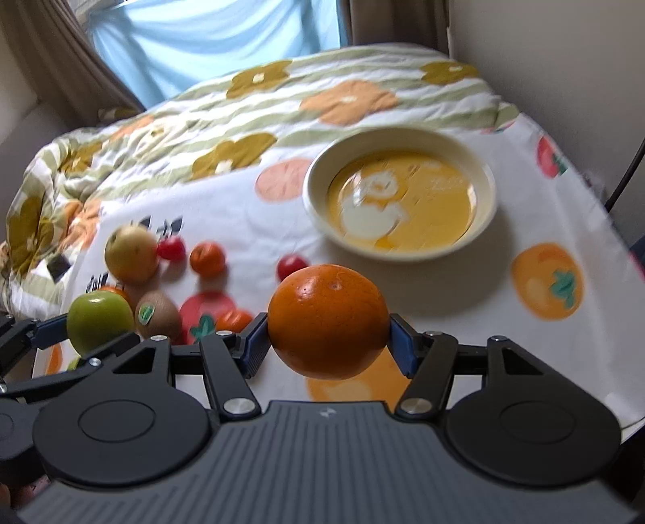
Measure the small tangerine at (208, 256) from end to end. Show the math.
Actual size ≈ 3.9 cm
Endpoints: (208, 241), (208, 279)
Size in pixels = 279 - 241 = 38 px
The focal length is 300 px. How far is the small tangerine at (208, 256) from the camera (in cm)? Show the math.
Distance = focal length × actual size / size in pixels = 300 × 3.9 / 38 = 30.8 cm
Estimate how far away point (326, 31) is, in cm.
128.9
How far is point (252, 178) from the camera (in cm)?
39.1
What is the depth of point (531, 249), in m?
0.255
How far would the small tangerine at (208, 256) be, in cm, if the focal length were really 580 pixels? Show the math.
Distance = focal length × actual size / size in pixels = 580 × 3.9 / 38 = 59.5 cm
